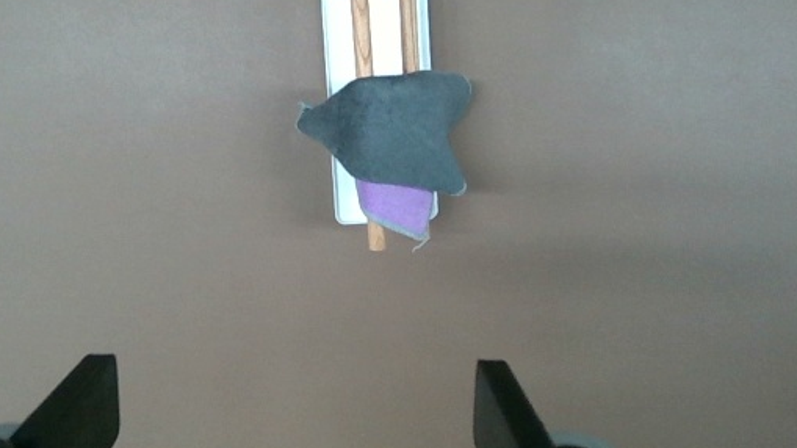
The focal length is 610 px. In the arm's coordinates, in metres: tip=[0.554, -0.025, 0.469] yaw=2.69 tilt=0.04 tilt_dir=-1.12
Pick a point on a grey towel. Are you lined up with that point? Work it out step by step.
Grey towel: at (385, 126)
Spot straight below the gripper: (342, 197)
Error right in the image ~ 0.041 m
Error up in the image ~ 0.072 m
Image right, in the arm's axes = (cos(yaw), sin(yaw)) = (cos(2.69), sin(2.69)) = (-0.900, 0.436)
Image up, in the arm's axes = (-sin(yaw), cos(yaw)) = (-0.436, -0.900)
Move = error right * image right + error up * image up = 0.041 * (-0.900, 0.436) + 0.072 * (-0.436, -0.900) = (-0.068, -0.047) m
New position = tip + move = (0.554, -0.025) + (-0.068, -0.047) = (0.486, -0.072) m
Length of the move = sqrt((-0.068)**2 + (-0.047)**2) = 0.083 m
Lined up (within 0.02 m)? 0.083 >= 0.02, so no
